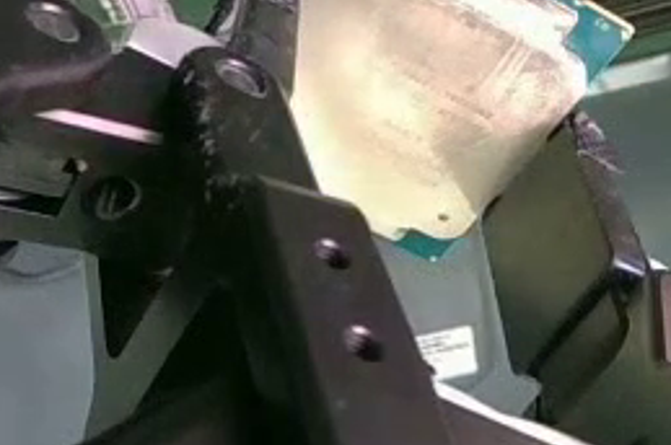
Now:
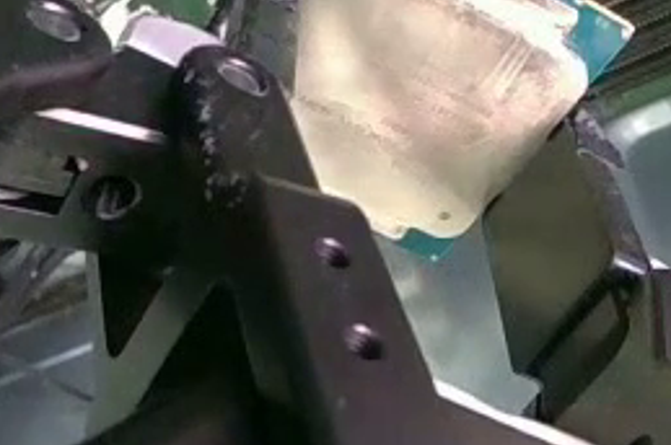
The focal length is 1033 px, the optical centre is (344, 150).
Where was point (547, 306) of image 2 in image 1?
on the gripper
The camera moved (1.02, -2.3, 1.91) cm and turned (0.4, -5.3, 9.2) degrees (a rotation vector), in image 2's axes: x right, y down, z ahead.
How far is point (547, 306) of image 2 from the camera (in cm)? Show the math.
Same point in image 1: it moves with the camera, so can't triangulate
Depth by eye ≈ 13.4 cm
